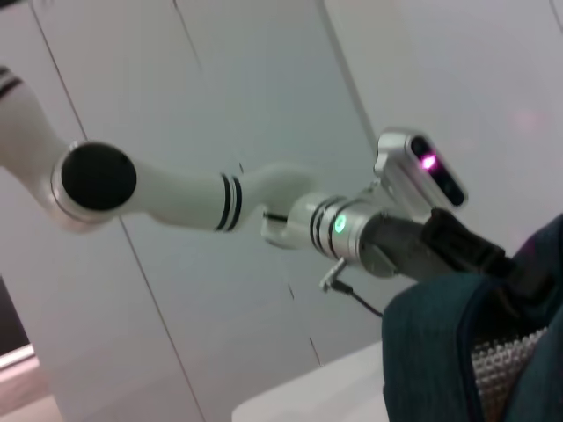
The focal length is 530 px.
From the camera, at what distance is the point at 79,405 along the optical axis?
5.119ft

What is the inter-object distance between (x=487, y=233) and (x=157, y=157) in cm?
94.2

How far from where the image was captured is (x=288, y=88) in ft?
5.074

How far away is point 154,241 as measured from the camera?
1.570 m

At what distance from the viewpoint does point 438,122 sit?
1078 millimetres

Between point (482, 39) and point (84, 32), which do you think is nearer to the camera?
point (482, 39)

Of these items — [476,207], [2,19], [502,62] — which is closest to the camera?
[502,62]

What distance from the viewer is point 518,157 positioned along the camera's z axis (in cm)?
87.7

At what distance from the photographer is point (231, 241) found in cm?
156.9

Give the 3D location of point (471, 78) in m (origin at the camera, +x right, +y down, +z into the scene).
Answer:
(0.312, -0.229, 0.912)

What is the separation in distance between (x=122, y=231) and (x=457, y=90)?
103.3cm

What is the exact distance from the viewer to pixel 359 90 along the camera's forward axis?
1.504 m

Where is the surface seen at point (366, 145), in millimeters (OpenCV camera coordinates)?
(229, -197, 1548)

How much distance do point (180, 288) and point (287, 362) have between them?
381mm

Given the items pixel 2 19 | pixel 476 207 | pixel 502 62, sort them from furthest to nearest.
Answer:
pixel 2 19, pixel 476 207, pixel 502 62

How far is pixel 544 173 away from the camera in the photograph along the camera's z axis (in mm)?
834

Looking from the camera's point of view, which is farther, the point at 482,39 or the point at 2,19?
the point at 2,19

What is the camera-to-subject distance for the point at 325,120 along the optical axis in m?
1.548

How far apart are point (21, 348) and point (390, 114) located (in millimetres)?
2303

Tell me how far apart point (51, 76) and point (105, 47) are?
175mm

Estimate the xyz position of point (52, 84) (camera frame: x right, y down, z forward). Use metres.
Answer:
(-0.676, -0.370, 1.547)

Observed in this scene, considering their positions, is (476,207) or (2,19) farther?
(2,19)

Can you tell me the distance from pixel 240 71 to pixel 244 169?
282 millimetres
